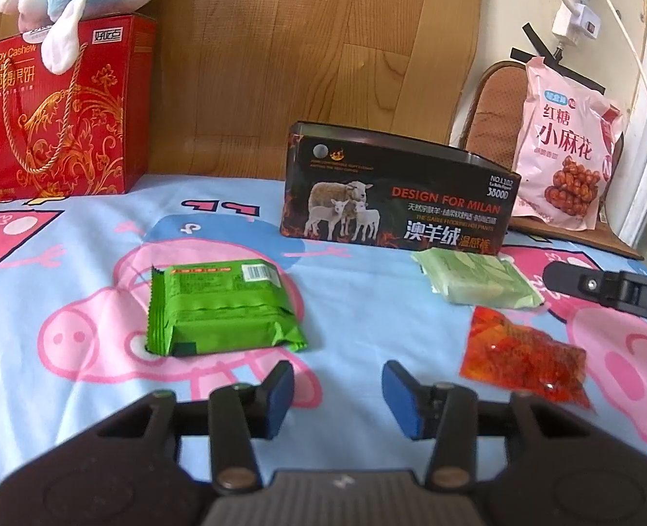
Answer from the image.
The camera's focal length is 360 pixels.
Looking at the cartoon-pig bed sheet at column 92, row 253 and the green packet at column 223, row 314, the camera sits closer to the green packet.
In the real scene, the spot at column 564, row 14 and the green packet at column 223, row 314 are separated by 596 mm, point to point.
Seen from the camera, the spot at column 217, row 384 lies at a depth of 151 mm.
